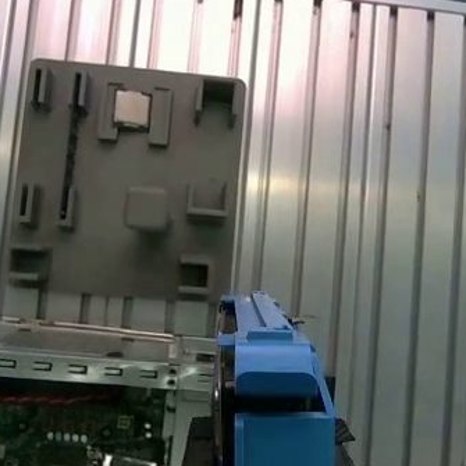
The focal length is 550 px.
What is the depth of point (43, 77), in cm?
50.2
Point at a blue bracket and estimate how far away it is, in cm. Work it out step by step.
Pixel: (284, 447)
Endpoints: (234, 422), (334, 414)
Apparent size = sqrt((334 - 234)^2 + (422 - 414)^2) = 100 px
Actual size ≈ 2.2 cm
Depth = focal length * actual size / apparent size = 550 * 2.2 / 100 = 12.1 cm
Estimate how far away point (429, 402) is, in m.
0.539
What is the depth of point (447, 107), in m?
0.564
